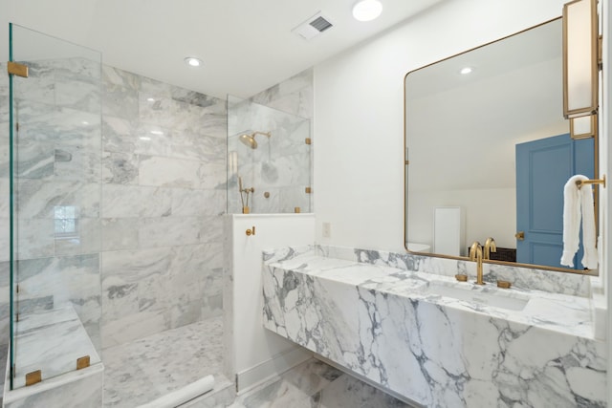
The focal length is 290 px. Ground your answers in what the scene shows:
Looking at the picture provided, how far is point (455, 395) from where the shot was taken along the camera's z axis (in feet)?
3.70

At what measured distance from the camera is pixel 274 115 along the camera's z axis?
93.2 inches

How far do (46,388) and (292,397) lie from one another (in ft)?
4.19

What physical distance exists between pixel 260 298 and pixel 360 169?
1.16 m

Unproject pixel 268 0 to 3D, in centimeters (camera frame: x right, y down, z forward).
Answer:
(-22, -121, 171)

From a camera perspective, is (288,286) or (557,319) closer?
(557,319)

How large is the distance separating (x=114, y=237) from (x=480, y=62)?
2966 mm

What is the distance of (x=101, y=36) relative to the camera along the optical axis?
2041 millimetres

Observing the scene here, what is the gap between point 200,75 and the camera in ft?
8.73

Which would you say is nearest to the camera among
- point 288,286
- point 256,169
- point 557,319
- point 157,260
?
point 557,319

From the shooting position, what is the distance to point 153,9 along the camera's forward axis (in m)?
1.77

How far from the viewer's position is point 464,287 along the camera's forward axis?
1.47 m

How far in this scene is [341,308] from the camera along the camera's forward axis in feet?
5.02

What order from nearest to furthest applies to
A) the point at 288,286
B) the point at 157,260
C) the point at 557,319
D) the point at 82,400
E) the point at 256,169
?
the point at 557,319
the point at 82,400
the point at 288,286
the point at 256,169
the point at 157,260

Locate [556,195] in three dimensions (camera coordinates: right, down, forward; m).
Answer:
(1.14, -0.04, 1.32)

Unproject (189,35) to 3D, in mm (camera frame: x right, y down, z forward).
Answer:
(-823, -1193, 2043)

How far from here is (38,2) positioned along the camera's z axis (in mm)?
1685

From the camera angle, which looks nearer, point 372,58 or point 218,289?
point 372,58

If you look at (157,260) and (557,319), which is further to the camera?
(157,260)

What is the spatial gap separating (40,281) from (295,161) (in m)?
1.75

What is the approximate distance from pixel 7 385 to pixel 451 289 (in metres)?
2.08

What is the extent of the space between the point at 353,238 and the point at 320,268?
0.42m

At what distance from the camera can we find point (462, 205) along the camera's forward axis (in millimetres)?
1619
